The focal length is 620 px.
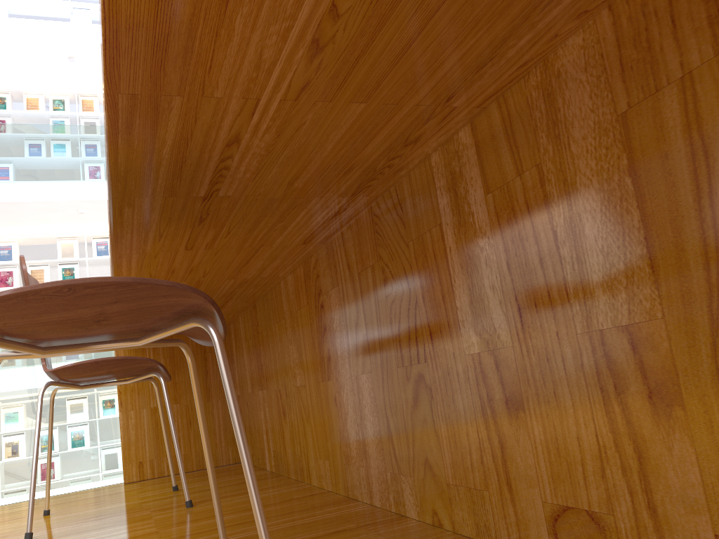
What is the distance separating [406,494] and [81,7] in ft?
32.0

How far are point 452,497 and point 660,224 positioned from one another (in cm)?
56

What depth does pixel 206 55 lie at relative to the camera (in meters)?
0.58

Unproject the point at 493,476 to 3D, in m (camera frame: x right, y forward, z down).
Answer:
(0.18, 0.83, 0.28)

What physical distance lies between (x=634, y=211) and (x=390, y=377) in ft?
2.06

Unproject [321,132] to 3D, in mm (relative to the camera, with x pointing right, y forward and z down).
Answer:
(-49, 793, -174)

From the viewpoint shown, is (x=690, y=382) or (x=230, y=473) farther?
(x=230, y=473)

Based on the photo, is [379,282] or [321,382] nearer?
[379,282]

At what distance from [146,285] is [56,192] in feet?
23.5

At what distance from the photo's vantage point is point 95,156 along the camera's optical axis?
741 centimetres

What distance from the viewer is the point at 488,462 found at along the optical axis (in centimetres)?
84

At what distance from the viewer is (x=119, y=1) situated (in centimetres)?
49

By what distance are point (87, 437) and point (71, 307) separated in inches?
75.2

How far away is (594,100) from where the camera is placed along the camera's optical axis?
2.04 feet

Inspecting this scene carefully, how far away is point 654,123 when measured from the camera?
1.82 ft

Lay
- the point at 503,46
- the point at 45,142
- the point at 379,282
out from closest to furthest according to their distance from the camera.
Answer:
the point at 503,46, the point at 379,282, the point at 45,142

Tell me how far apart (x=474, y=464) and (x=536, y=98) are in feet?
1.64

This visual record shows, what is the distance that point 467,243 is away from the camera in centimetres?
85

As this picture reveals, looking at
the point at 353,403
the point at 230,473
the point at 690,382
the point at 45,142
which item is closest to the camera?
the point at 690,382

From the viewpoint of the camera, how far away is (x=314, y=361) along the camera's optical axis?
154cm

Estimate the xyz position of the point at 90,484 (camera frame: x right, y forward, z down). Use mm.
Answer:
(-1013, 2343, 810)

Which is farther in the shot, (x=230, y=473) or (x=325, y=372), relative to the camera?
(x=230, y=473)

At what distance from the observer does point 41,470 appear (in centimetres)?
228
